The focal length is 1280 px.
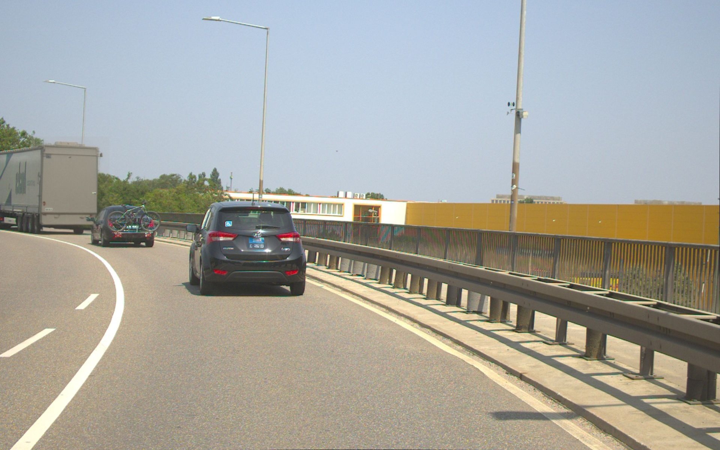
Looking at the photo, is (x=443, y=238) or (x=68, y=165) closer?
(x=443, y=238)

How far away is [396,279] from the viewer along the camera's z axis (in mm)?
23562

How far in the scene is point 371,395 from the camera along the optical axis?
1012 cm

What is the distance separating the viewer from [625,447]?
8.01m

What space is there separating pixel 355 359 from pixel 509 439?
4.30 metres

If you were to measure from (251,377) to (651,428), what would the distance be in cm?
414

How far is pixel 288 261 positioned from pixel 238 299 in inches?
43.1

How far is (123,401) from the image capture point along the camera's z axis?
9.68m

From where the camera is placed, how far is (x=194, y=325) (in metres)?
16.1

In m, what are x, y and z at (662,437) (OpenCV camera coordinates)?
(1.89, 1.34, 7.97)

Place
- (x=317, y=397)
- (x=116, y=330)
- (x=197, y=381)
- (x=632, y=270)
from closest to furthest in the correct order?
(x=317, y=397) < (x=197, y=381) < (x=116, y=330) < (x=632, y=270)

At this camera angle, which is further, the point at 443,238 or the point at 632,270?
the point at 443,238

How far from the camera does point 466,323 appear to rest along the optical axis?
1566 cm

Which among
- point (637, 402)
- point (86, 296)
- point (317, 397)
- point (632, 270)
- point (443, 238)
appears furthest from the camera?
point (443, 238)

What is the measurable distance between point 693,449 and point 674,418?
94 cm

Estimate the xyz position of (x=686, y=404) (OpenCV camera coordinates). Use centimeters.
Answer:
(231, 129, 905)

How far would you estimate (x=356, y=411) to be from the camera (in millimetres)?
9339

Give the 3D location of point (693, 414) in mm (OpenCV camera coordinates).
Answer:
(2280, 1306, 8707)

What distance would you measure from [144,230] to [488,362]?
1239 inches

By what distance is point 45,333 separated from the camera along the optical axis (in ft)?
48.4

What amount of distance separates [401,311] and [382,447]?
34.5 ft

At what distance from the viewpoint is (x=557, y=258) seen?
22951 millimetres
